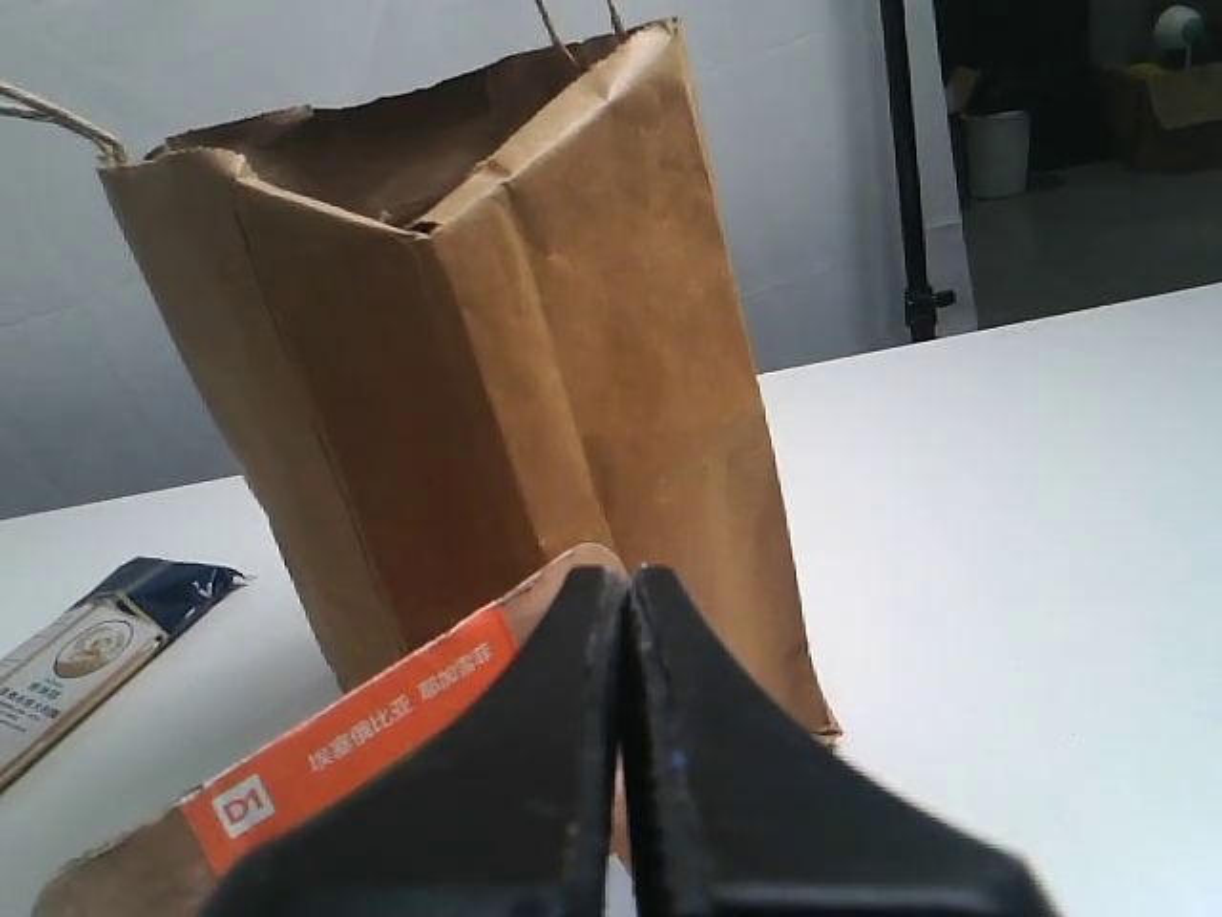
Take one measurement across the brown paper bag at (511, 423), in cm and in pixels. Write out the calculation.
True span ≈ 16.9 cm
Edges: (250, 481), (752, 371)
Apparent span = √((752 - 250)² + (481 - 371)²) = 514 px
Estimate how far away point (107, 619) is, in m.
0.560
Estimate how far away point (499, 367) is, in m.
0.240
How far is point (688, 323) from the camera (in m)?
0.292
